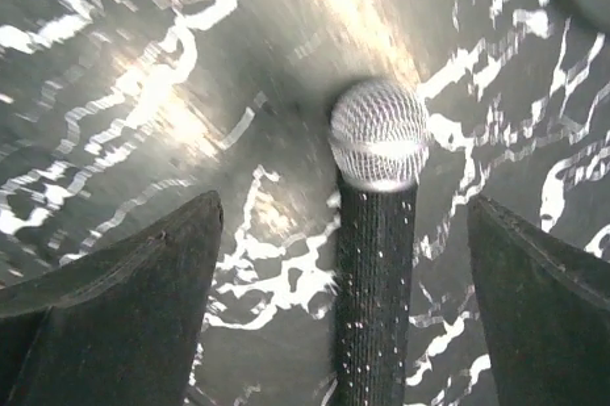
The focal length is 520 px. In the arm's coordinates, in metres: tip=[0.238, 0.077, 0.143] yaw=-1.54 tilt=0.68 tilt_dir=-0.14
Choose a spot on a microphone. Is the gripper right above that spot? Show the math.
Microphone: at (372, 277)
Going straight down, the gripper lands at: (310, 128)
Gap right in the picture ≈ 0.029 m
Gap up in the picture ≈ -0.074 m
Picture right, in the arm's axes = (cos(yaw), sin(yaw)) = (cos(-1.54), sin(-1.54)) = (0.031, -1.000)
Picture up, in the arm's axes = (-sin(yaw), cos(yaw)) = (1.000, 0.031)
Move = gap right × picture right + gap up × picture up = 0.029 × (0.031, -1.000) + (-0.074) × (1.000, 0.031) = (-0.073, -0.031) m
New position = tip + move = (0.238, 0.077) + (-0.073, -0.031) = (0.165, 0.046) m
Distance to move = √((-0.073)² + (-0.031)²) = 0.079 m
Lined up (within 0.02 m)? 0.079 ≥ 0.02, so no
